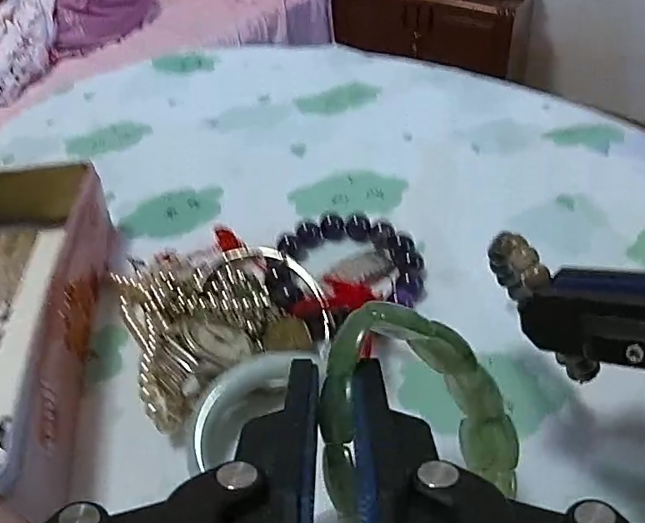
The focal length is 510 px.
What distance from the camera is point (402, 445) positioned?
9.1cm

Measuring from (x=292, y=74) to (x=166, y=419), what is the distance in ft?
1.101

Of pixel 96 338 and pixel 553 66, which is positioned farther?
pixel 553 66

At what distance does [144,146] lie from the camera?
35.4cm

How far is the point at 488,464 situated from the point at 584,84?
5.705 ft

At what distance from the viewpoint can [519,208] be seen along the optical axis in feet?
0.935

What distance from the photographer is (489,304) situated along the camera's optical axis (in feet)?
0.770

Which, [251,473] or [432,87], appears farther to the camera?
[432,87]

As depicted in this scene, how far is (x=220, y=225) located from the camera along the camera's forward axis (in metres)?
0.289

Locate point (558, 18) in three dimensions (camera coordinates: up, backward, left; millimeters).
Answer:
(785, -1406, -770)

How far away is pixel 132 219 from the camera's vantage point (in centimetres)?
29.7

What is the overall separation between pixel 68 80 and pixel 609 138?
0.947m

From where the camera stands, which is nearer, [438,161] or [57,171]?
[57,171]

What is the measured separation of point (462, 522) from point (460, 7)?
137.3cm

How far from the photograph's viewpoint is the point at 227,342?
0.208 meters

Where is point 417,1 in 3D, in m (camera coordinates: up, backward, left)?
(0.702, -1.242, -0.257)

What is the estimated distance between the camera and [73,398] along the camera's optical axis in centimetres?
19.5

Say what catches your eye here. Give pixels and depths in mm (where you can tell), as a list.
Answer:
- open pink tin box (57, 336): 187 mm
- dark nightstand (434, 27): 1266 mm
- white bangle (232, 384)
- green segmented bracelet (479, 393)
